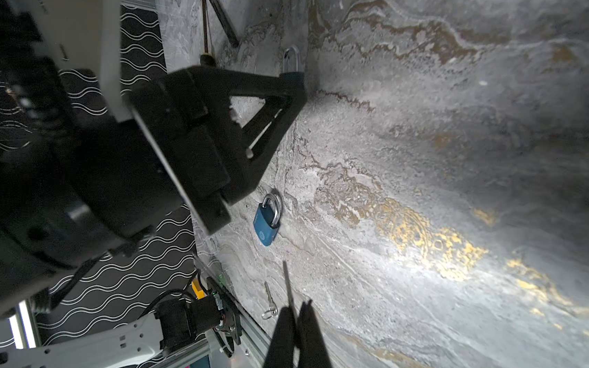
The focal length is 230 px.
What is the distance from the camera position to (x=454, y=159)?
0.114 m

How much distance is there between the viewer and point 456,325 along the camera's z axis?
0.123m

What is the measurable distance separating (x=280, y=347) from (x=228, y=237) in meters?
0.387

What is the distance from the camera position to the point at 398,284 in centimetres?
14.9

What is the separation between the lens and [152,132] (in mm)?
88

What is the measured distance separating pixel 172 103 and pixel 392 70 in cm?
11.6

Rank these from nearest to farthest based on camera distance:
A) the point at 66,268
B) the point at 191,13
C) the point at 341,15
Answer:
the point at 66,268
the point at 341,15
the point at 191,13

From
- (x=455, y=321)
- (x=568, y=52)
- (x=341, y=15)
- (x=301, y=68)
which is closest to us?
(x=568, y=52)

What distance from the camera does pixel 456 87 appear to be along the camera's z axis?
10.9 centimetres

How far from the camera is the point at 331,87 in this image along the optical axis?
17.3 centimetres

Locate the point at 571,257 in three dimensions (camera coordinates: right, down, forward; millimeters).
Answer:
(105, 26, 86)

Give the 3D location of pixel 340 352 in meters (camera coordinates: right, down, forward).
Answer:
(0.042, 0.144, 0.209)

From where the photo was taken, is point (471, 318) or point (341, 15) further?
point (341, 15)

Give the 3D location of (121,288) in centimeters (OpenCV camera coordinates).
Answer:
(-49.4, 27.9, 66.0)

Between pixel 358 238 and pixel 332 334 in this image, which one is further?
pixel 332 334

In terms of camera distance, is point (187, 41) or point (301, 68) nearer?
point (301, 68)

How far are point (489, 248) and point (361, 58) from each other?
0.121 metres

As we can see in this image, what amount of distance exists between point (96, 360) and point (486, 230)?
47.5 centimetres

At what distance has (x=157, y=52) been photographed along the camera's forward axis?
28.31 inches

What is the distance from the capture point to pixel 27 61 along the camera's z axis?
67mm

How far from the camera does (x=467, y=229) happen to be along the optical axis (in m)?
0.113

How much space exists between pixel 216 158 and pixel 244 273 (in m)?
0.325

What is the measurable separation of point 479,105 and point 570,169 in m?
0.038
